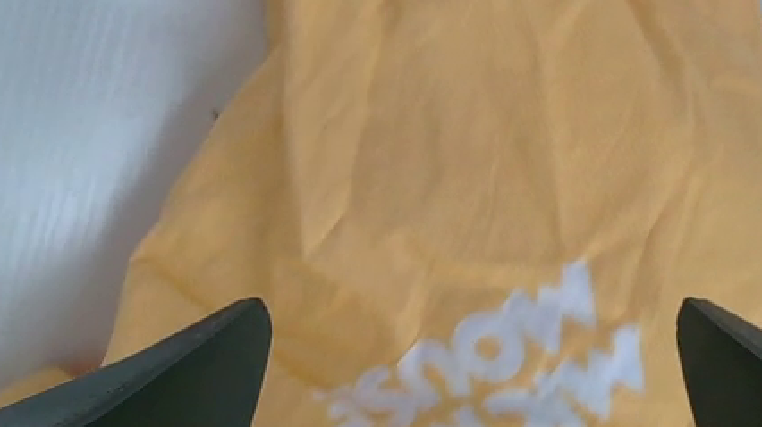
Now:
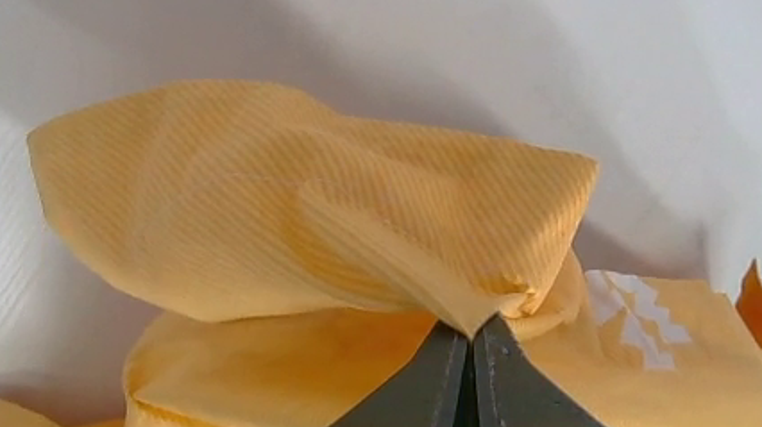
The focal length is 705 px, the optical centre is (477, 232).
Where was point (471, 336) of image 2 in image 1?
on the gripper
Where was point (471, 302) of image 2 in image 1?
moved
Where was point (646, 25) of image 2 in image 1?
out of view
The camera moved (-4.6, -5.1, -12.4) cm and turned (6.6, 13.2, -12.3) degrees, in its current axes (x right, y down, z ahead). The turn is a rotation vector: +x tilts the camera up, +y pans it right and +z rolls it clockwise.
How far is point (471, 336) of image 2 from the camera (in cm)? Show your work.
Same point in image 1: it moves with the camera, so can't triangulate
Estimated depth ≈ 12.0 cm
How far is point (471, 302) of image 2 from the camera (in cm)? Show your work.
Same point in image 1: it moved, so can't triangulate
Estimated depth ≈ 13.8 cm
